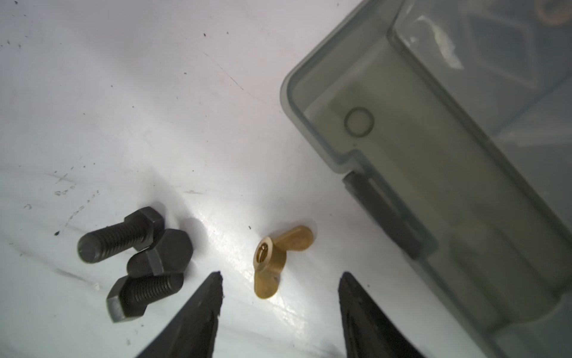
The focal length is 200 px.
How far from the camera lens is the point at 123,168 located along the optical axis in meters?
0.14

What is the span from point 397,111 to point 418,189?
0.04m

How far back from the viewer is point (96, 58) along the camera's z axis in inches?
5.58

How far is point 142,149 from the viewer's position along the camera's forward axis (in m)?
0.14

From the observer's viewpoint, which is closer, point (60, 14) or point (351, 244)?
point (351, 244)

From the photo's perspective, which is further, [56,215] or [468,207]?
[56,215]

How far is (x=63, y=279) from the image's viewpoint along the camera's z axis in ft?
0.51

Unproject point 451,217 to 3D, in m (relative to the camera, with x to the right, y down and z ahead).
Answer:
(0.088, 0.021, 0.103)

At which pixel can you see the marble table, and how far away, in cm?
[154,92], 13.4 cm

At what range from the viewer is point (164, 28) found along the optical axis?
0.13 meters

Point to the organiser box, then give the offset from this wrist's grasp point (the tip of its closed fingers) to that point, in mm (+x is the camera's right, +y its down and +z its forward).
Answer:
[448,202], offset (86, -38, 8)

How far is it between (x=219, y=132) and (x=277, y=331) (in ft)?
0.40

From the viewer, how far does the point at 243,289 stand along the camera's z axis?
128mm

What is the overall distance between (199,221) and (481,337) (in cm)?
16.7

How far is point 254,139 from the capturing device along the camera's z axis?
0.12 m

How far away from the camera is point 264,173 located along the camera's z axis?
122mm

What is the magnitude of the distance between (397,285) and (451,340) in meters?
0.04

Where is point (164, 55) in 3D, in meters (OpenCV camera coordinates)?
(-0.077, -0.073, 0.132)
